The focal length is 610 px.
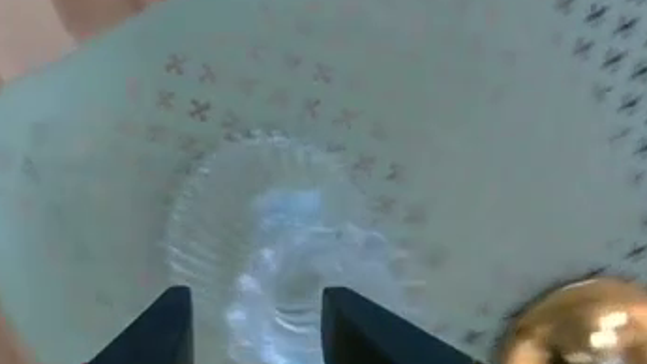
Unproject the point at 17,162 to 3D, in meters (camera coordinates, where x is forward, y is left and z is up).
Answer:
(0.181, 0.096, 0.007)

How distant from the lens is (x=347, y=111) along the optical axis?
20.4 cm

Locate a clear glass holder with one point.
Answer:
[276, 265]

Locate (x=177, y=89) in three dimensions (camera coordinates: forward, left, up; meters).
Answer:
(0.190, 0.046, 0.029)

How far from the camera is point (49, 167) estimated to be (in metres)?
0.18

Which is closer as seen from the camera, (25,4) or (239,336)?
(239,336)

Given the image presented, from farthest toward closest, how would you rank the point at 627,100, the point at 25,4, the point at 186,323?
the point at 25,4 → the point at 627,100 → the point at 186,323

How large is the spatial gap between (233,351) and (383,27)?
0.12 meters

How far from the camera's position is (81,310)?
0.19 metres

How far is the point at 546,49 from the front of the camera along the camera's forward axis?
217 millimetres

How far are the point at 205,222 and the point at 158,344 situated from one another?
12.2 centimetres

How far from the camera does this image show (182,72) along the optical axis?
190 mm

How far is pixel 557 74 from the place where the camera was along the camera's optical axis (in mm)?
219

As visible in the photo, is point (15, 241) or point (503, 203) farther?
point (503, 203)

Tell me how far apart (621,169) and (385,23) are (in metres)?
0.10

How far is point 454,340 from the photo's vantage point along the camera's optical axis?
0.22 m

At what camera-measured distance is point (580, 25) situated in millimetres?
219

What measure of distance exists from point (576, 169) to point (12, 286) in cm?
19.3
